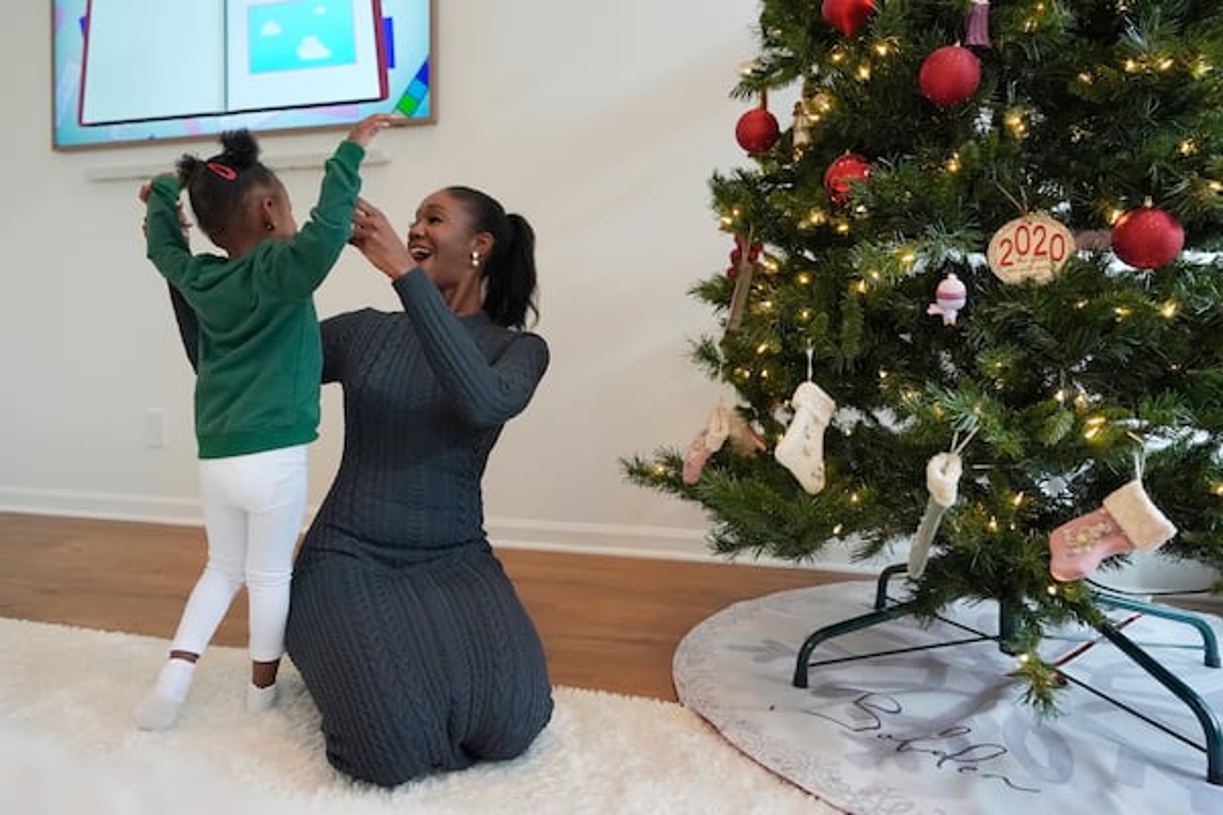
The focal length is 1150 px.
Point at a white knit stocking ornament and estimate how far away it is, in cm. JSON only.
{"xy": [938, 500], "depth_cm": 162.1}
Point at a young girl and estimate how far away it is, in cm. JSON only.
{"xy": [247, 386], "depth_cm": 169.9}
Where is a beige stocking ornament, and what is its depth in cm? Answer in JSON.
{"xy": [806, 435], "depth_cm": 178.2}
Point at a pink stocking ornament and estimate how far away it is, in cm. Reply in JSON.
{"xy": [1107, 532], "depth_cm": 159.3}
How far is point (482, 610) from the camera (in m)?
1.730
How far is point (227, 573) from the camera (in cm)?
178.4
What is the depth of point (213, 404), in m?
1.717
